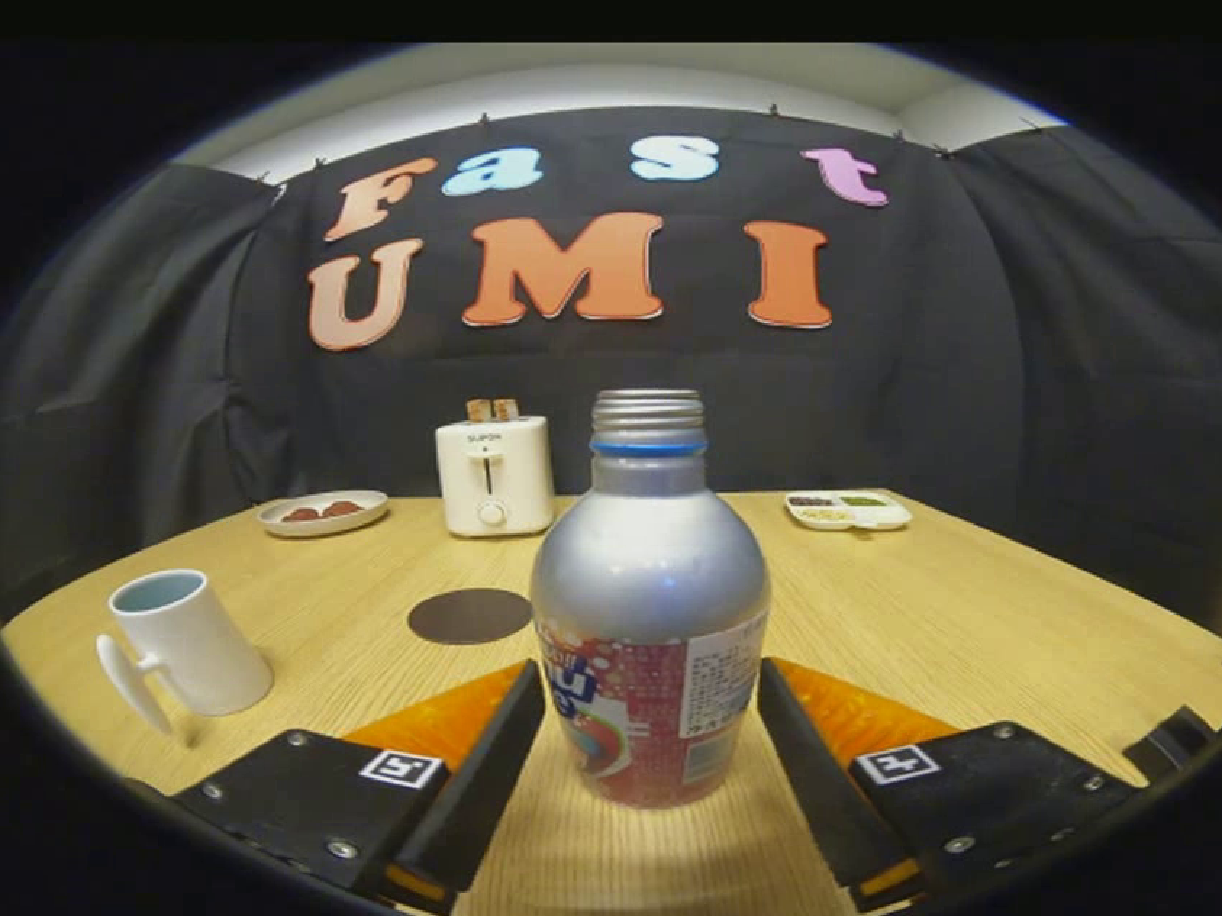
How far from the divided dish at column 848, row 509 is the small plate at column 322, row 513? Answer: 76.0 cm.
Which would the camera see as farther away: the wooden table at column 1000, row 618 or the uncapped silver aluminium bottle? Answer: The wooden table.
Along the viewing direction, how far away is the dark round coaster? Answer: 34.7 cm.
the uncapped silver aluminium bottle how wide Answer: 6.5 cm.
